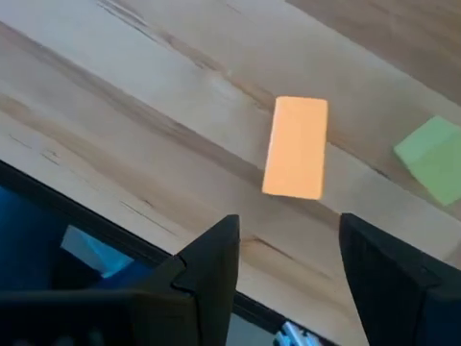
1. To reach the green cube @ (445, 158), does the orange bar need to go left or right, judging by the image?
right
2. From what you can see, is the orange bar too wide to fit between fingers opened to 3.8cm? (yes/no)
No
